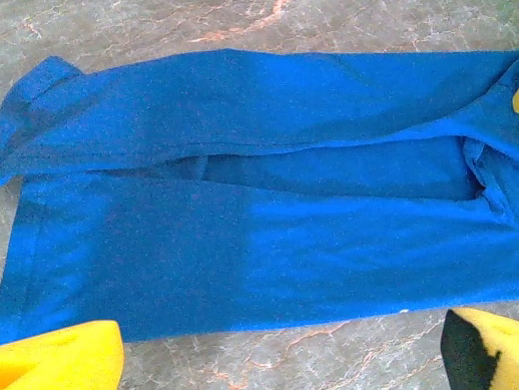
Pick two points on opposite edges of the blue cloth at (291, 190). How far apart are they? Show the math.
Physical size ≈ 24.0 cm
Edges: (285, 55), (297, 324)
Apparent size = √((297 - 285)² + (324 - 55)²) = 269 px
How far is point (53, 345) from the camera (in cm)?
7.7
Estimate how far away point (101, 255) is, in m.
0.291
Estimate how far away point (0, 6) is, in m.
0.330
